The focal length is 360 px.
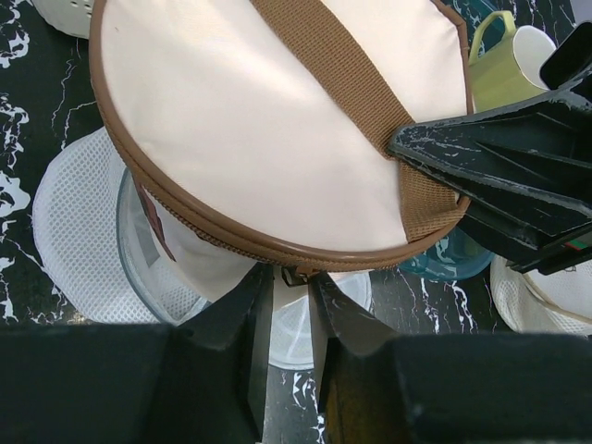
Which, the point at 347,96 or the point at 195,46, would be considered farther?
the point at 347,96

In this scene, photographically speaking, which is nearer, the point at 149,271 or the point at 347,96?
the point at 347,96

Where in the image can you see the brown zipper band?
(186, 208)

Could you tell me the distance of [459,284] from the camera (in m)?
0.470

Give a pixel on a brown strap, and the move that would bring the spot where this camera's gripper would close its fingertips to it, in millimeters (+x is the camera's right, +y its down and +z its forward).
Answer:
[324,65], offset (13, -85, -3)

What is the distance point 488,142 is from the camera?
15.2 cm

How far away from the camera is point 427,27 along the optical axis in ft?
0.542

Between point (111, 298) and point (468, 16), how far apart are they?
0.637 meters

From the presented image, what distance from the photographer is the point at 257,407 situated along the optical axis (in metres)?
0.100

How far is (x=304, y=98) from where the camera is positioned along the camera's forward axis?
0.140 m

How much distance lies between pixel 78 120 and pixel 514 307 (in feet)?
1.820

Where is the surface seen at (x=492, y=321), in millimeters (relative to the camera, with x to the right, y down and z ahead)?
(261, 128, 478)

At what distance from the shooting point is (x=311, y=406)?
38.0 cm

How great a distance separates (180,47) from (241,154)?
0.042 metres

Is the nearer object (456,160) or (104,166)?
(456,160)

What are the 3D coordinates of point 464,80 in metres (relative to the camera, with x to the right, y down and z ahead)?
(0.079, -0.069, 0.169)

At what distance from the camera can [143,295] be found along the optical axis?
0.986ft

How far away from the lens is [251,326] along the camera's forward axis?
86 millimetres
